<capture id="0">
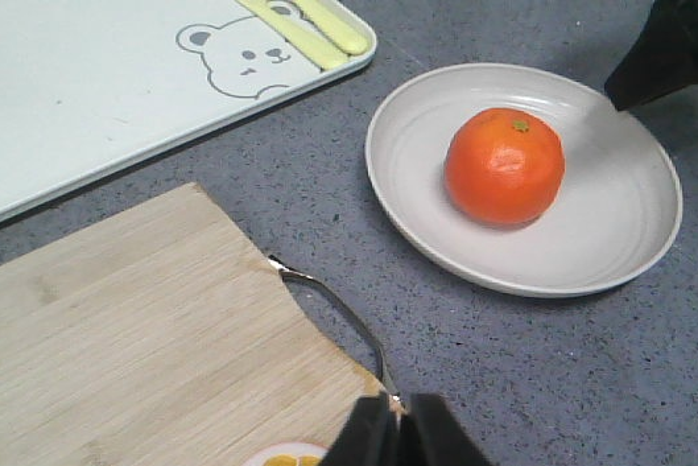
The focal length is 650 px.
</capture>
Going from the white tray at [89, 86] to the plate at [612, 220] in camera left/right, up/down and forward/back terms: 342 millimetres to the right, 89 millimetres down and 7 millimetres back.
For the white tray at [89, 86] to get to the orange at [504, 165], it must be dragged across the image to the right.
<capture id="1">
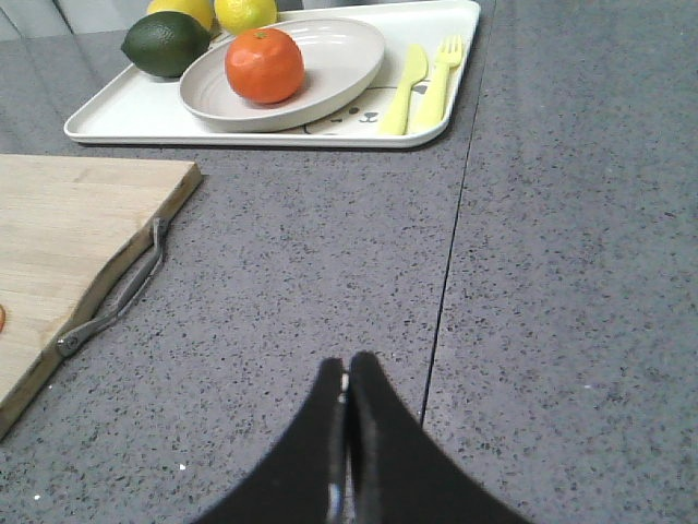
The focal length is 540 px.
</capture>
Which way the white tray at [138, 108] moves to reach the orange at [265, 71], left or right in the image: right.
